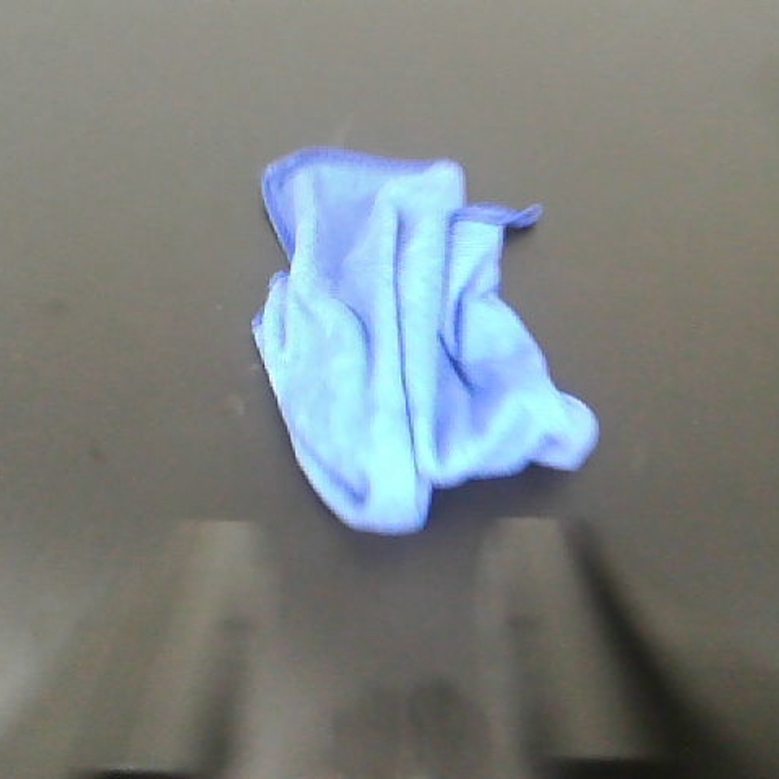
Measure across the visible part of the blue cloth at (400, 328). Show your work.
Physical size ≈ 10.4 cm
Edge pixels: (266, 365), (504, 301)
Size in pixels = sqrt((504 - 266)^2 + (365 - 301)^2) = 246 px
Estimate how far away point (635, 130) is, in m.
0.441
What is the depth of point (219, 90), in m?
0.442
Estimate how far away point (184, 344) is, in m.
0.365
